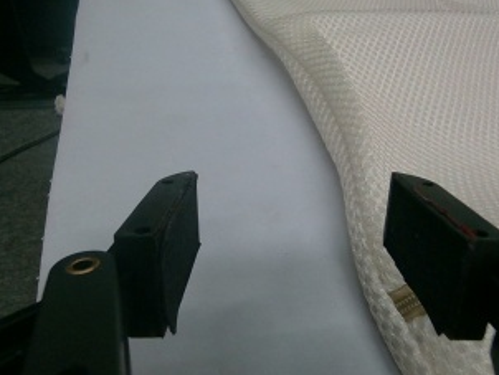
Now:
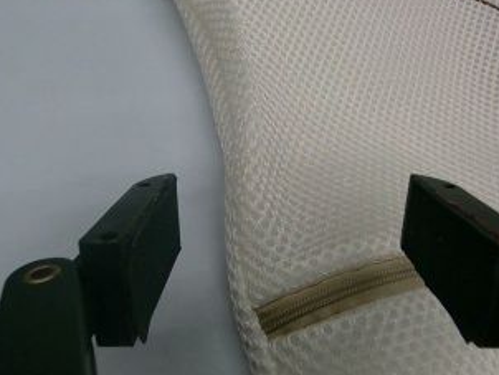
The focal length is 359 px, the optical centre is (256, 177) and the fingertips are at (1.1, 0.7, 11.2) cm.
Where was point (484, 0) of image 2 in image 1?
out of view
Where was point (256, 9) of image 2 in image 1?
[349, 55]
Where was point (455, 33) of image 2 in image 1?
out of view
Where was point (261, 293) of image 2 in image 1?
[394, 277]
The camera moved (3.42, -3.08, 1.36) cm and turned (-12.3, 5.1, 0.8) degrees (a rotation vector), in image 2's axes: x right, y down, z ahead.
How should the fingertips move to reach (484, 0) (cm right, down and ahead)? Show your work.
In image 1: out of view, so can't triangulate
Depth: about 20.9 cm
Right of the camera: about 13.5 cm
Down from the camera: about -10.4 cm
From the fingertips = (right, down, depth) - fingertips = (13.5, -10.4, 20.9) - (1.1, 0.7, 11.2) = (12.4, -11.1, 9.7) cm
Is that point where the fingertips would close? no
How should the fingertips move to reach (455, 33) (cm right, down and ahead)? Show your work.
In image 1: out of view, so can't triangulate
Depth: about 19.8 cm
Right of the camera = (x - centre x) * depth / focal length = (455 - 256) * 19.8 / 359 = 11.0 cm
Down from the camera = (y - centre y) * depth / focal length = (33 - 177) * 19.8 / 359 = -7.9 cm
From the fingertips = (right, down, depth) - fingertips = (11.0, -7.9, 19.8) - (1.1, 0.7, 11.2) = (9.9, -8.6, 8.6) cm
Is that point where the fingertips would close? no
